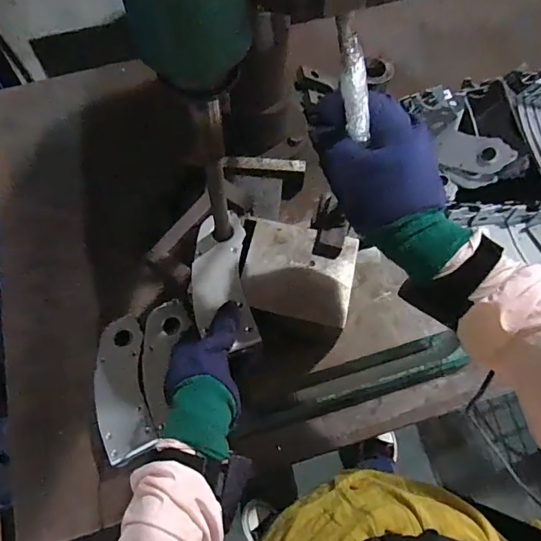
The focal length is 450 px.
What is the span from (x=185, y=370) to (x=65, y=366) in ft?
0.93

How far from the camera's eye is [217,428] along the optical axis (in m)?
0.42

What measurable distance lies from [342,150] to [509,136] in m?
0.47

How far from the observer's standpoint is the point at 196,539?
0.37 meters

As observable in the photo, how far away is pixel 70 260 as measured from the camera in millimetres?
699

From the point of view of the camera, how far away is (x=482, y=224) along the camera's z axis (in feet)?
2.19

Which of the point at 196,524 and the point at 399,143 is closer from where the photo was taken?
the point at 399,143

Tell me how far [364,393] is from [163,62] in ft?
1.51

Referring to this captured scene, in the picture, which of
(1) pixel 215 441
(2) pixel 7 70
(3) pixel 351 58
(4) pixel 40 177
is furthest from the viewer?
(2) pixel 7 70

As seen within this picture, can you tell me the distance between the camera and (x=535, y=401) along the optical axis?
1.118ft

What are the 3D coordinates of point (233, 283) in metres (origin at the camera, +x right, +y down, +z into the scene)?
(-0.043, 0.014, 0.513)

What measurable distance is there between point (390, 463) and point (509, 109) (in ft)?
2.98

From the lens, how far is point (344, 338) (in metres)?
0.57

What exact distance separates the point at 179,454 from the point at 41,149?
0.63 metres

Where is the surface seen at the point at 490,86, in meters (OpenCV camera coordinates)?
(0.358, -0.300, 0.736)

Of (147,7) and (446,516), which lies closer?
(147,7)

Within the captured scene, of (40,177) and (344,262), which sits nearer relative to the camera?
(344,262)

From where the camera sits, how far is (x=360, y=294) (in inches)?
23.23

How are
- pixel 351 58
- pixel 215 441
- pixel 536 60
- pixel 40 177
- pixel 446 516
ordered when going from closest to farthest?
pixel 351 58
pixel 446 516
pixel 215 441
pixel 40 177
pixel 536 60

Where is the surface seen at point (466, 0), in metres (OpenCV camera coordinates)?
(0.399, -0.552, 0.915)

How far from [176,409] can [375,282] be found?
1.015 ft

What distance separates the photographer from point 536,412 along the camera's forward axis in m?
0.34

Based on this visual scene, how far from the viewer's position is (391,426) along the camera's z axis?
588 mm
